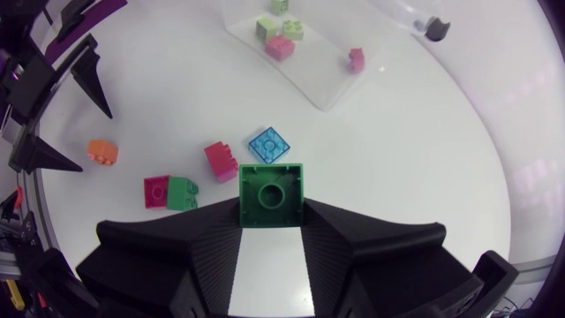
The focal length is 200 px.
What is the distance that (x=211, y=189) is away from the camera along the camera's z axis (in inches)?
7.94

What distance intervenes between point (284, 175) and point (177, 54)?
27.8cm

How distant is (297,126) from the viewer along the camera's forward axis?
24.0 cm

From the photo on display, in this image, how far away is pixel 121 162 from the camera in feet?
0.64

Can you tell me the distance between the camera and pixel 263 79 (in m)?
0.26

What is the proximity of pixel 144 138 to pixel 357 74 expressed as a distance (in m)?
0.25

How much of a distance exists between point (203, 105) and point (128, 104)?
11.9 cm

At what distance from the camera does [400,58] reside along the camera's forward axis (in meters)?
0.33

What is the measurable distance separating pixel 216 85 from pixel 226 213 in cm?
21.6

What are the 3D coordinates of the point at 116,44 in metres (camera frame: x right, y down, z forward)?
(-0.316, -0.209, 0.268)

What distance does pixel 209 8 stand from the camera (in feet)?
1.05

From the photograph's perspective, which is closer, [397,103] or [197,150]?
[197,150]

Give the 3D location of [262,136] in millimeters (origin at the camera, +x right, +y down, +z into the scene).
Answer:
(-12, -13, 211)

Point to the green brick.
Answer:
(271, 194)

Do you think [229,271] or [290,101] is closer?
[229,271]

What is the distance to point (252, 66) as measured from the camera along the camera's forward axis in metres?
0.27

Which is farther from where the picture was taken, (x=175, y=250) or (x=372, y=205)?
(x=372, y=205)

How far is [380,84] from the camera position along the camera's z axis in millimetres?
290
